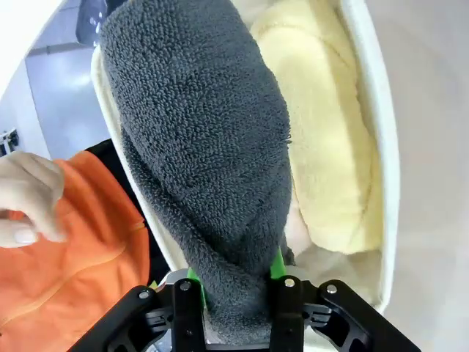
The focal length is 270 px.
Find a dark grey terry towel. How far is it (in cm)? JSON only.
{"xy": [201, 104], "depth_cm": 8.6}
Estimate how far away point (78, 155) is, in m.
0.498
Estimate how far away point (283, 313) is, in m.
0.086
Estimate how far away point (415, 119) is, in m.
0.209
